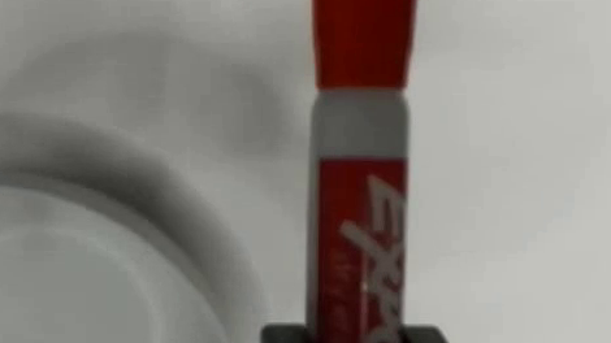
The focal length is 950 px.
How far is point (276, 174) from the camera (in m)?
0.36
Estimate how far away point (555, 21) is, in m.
0.33
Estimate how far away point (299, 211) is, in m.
0.37
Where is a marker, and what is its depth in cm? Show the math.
Position in the image: (359, 205)
Edges: (311, 213), (405, 217)
Apparent size = sqrt((405 - 311)^2 + (217 - 213)^2) = 94 px
Actual size ≈ 1.5 cm
Depth = focal length * actual size / apparent size = 950 * 1.5 / 94 = 15.2 cm
